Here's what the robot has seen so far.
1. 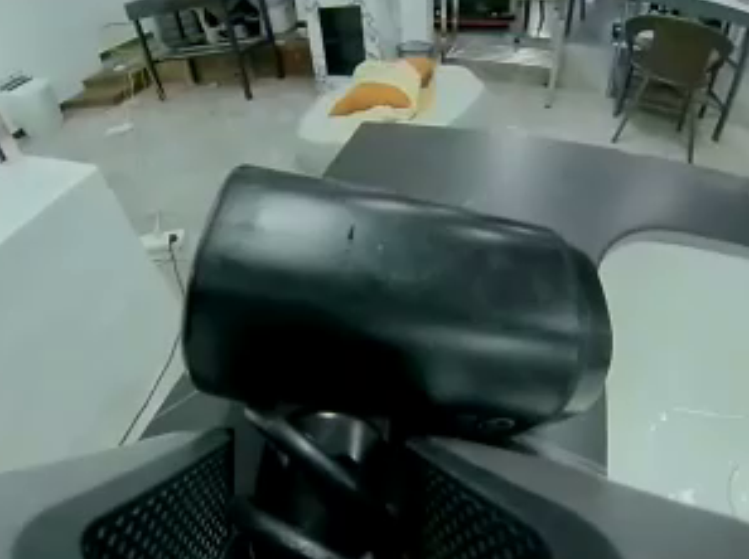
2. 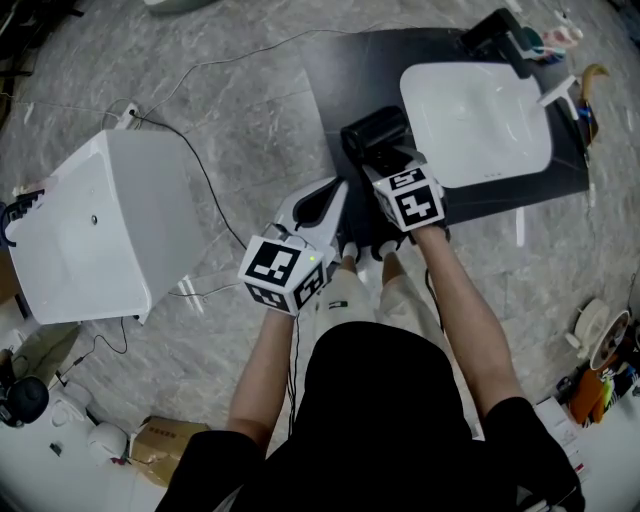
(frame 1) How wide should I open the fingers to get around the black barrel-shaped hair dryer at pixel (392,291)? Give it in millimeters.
62

